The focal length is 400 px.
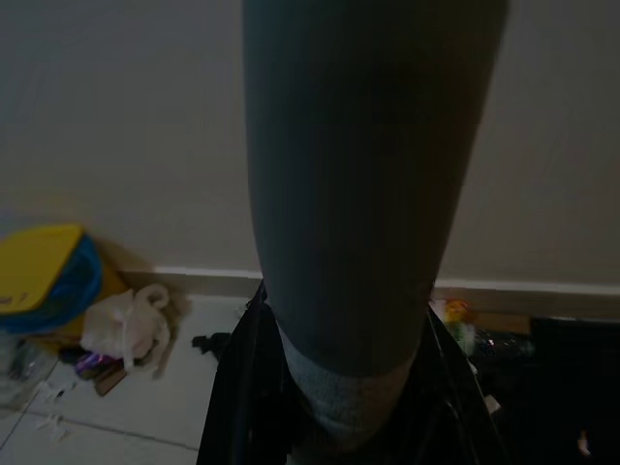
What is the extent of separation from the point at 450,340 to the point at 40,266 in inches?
40.30

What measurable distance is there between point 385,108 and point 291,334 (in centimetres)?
3.8

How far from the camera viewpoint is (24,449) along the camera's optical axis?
2.844ft

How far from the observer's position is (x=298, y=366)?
0.063m

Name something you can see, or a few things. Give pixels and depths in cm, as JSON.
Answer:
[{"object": "grey broom handle", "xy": [354, 194], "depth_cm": 5.0}]

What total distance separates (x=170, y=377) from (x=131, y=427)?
4.93 inches

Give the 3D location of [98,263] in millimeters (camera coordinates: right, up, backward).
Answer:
(-509, -76, -912)

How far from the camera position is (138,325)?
91.0 cm

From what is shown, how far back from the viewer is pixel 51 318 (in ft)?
2.806

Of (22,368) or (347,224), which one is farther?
(22,368)

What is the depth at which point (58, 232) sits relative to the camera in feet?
3.036

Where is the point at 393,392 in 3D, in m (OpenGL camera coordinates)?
(0.013, -0.027, -0.064)

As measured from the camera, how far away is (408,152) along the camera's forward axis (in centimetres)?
4.6

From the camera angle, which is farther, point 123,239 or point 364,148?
point 123,239

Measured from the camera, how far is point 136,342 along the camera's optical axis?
89.5 centimetres

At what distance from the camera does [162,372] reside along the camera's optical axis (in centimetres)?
90.1

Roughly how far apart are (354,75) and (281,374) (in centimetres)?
4.6

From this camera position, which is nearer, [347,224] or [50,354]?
[347,224]
